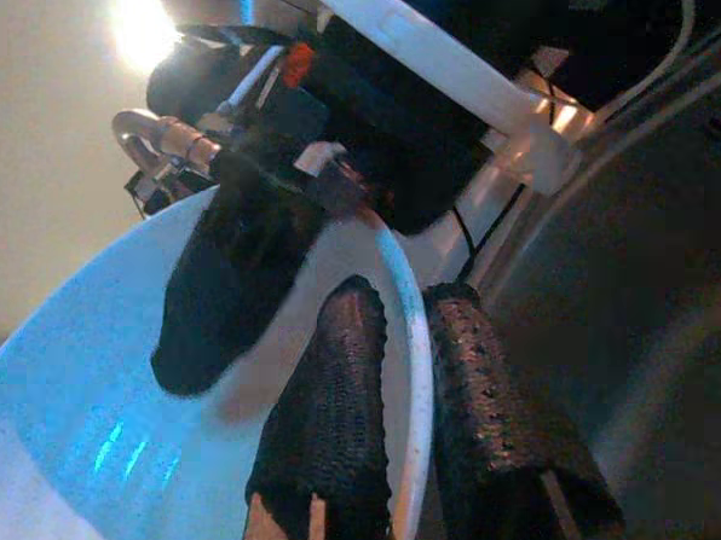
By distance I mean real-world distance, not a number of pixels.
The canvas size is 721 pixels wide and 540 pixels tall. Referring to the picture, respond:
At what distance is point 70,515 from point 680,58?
479 millimetres

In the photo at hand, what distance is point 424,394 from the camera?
0.069 metres

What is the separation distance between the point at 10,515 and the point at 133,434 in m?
0.039

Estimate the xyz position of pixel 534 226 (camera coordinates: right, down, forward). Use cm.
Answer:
(17.5, -4.4, 48.8)

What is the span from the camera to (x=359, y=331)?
79 mm

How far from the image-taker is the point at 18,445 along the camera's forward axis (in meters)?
0.155

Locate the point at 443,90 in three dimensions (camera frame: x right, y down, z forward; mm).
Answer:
(15, -33, 90)

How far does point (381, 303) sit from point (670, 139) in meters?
0.387

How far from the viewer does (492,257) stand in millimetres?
535

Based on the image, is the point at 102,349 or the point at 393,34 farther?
the point at 102,349

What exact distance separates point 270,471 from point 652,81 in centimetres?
46.9

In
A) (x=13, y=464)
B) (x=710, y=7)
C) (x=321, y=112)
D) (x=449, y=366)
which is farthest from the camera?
(x=710, y=7)

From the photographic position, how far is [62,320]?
16.8cm

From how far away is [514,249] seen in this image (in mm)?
494

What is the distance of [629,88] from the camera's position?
44.6cm

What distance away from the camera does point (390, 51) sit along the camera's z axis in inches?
3.48

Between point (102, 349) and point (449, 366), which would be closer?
point (449, 366)

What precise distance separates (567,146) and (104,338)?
17.50 inches

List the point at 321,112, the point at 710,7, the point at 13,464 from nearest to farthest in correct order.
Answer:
the point at 321,112, the point at 13,464, the point at 710,7

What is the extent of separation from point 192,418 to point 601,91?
1.553ft

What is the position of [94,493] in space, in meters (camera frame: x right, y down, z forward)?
(-0.086, 0.073, 0.156)

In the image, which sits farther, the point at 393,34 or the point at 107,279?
the point at 107,279

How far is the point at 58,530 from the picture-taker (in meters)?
0.146
